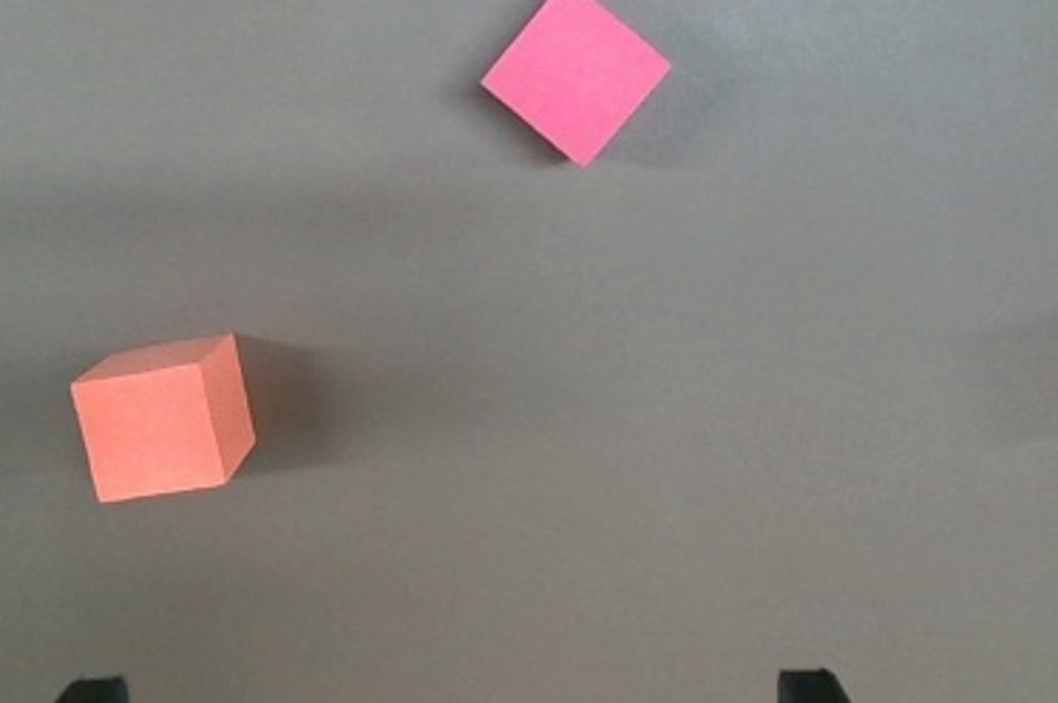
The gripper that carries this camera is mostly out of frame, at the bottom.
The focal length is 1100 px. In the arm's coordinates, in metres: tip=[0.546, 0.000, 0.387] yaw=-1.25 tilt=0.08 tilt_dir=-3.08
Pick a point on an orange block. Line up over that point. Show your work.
Orange block: pixel (163, 409)
Going straight down, the gripper lands at: (518, 258)
Error right in the picture ≈ -0.162 m
Error up in the picture ≈ -0.059 m
Picture right, in the arm's axes = (cos(yaw), sin(yaw)) = (cos(-1.25), sin(-1.25)) = (0.315, -0.949)
Picture up, in the arm's axes = (-sin(yaw), cos(yaw)) = (0.949, 0.315)
Move = error right × picture right + error up × picture up = -0.162 × (0.315, -0.949) + (-0.059) × (0.949, 0.315) = (-0.107, 0.135) m
Target = tip + move = (0.546, 0.000) + (-0.107, 0.135) = (0.439, 0.135) m
Length of the move = √((-0.107)² + 0.135²) = 0.172 m
Lined up before the move (within 0.02 m)? 0.172 ≥ 0.02, so no
